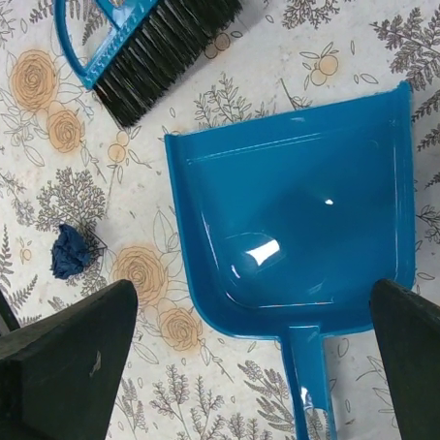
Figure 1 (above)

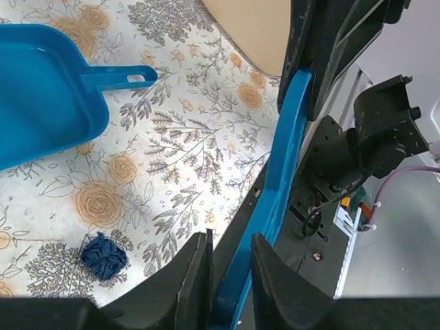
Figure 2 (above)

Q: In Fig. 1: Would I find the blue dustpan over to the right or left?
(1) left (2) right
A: (2) right
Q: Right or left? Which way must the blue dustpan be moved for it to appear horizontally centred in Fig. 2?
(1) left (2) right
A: (2) right
